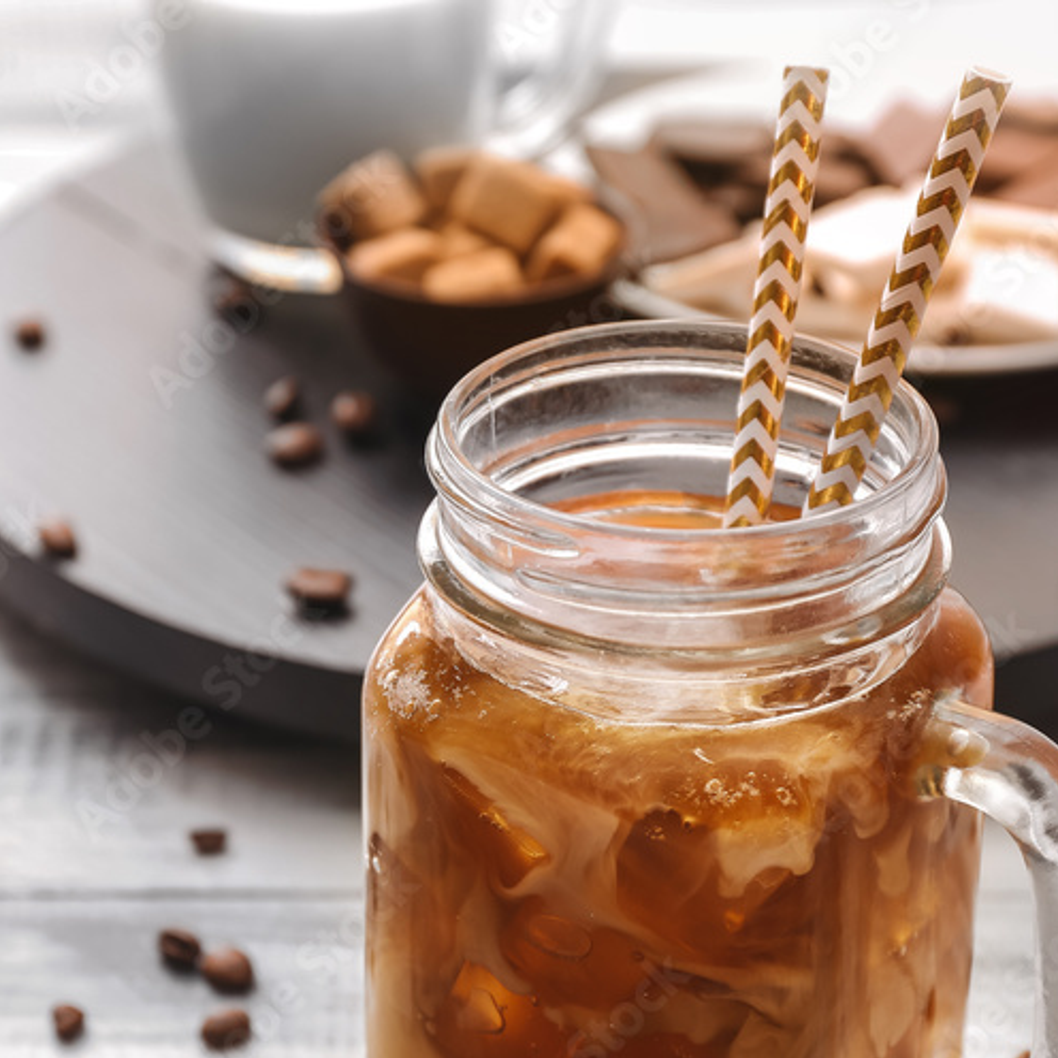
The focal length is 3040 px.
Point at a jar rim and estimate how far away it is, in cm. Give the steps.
Pixel: (700, 350)
Edge pixels: (436, 427), (935, 449)
Size in the image = √((935 − 436)² + (449 − 427)²) = 499 px
Real size ≈ 6.8 cm
Distance = focal length × real size / size in the image = 3040 × 6.8 / 499 = 41.4 cm
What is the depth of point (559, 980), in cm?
42.0
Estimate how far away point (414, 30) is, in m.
0.73
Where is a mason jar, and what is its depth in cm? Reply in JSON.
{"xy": [698, 852], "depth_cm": 40.7}
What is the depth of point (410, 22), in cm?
72.5
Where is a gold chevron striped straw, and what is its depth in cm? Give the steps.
Pixel: (775, 291)
Edge pixels: (741, 525), (805, 65)
Size in the image = √((805 − 741)² + (525 − 65)²) = 464 px
Real size ≈ 6.1 cm
Distance = focal length × real size / size in the image = 3040 × 6.1 / 464 = 40.0 cm
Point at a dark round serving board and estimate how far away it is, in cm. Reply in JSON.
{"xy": [248, 527], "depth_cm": 62.6}
